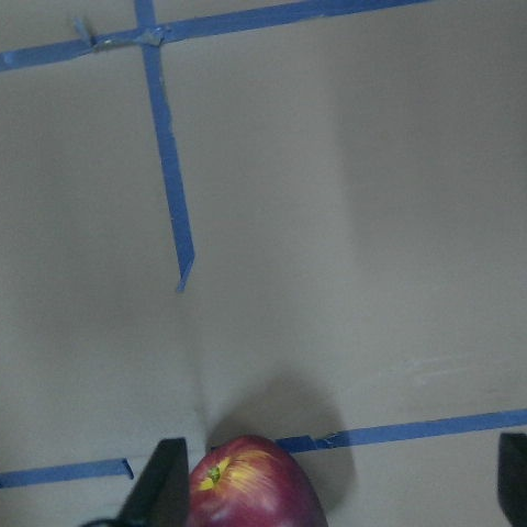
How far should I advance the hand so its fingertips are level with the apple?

90 millimetres or so.

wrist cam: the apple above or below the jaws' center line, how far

It's 62 millimetres down.

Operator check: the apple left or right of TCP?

Should be left.

